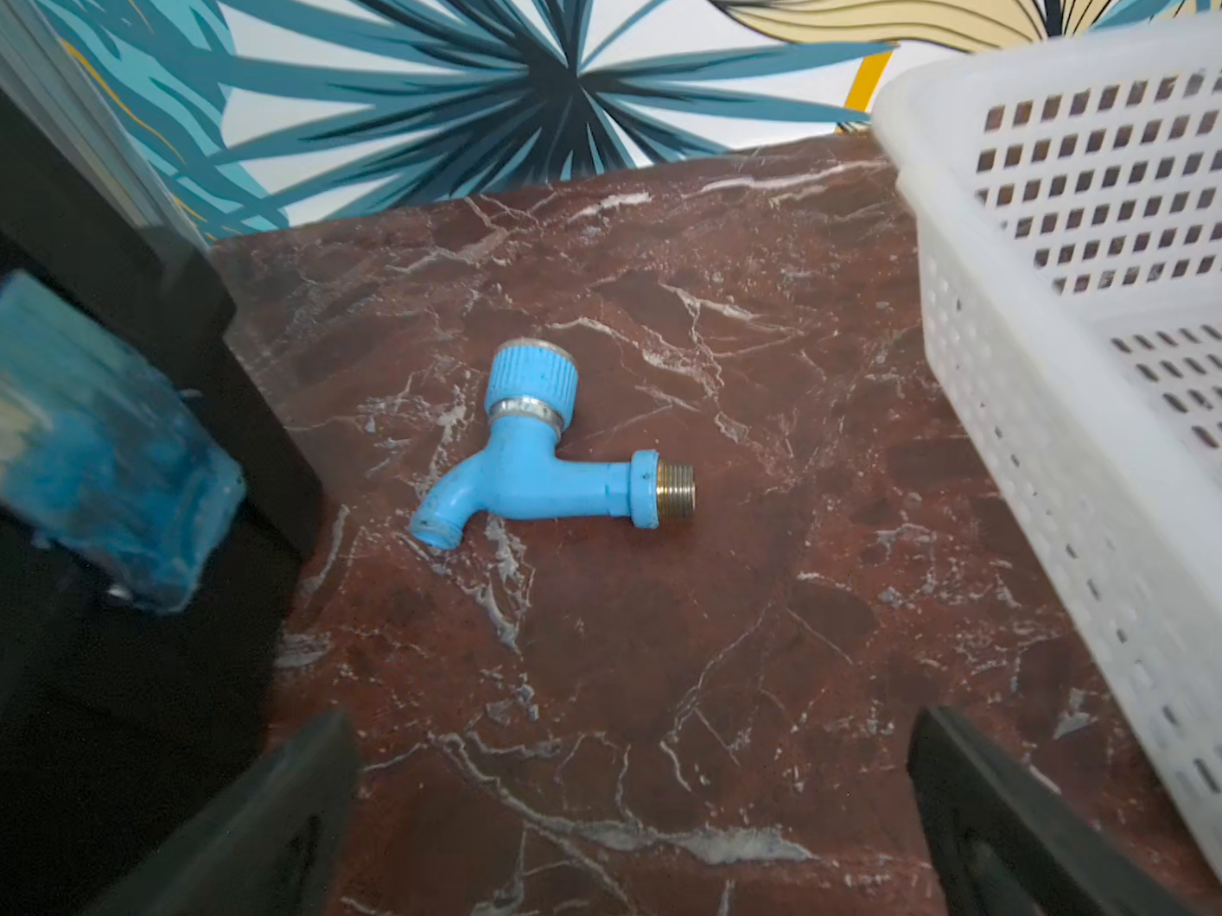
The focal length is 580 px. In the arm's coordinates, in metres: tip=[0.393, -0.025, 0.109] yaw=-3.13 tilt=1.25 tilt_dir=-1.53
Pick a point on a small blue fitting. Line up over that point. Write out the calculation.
Small blue fitting: at (513, 482)
Spot straight below the gripper: (660, 848)
Offset right in the image: about -0.050 m
Offset up in the image: about 0.104 m
Image right, in the arm's axes = (cos(yaw), sin(yaw)) = (cos(-3.13), sin(-3.13)) = (-1.000, -0.012)
Image up, in the arm's axes = (-sin(yaw), cos(yaw)) = (0.012, -1.000)
Move = offset right * image right + offset up * image up = -0.050 * (-1.000, -0.012) + 0.104 * (0.012, -1.000) = (0.051, -0.103) m
Target = tip + move = (0.393, -0.025) + (0.051, -0.103) = (0.444, -0.128) m
Length of the move = sqrt(0.051^2 + (-0.103)^2) = 0.115 m
Lined up before the move (within 0.02 m)? 0.115 >= 0.02, so no
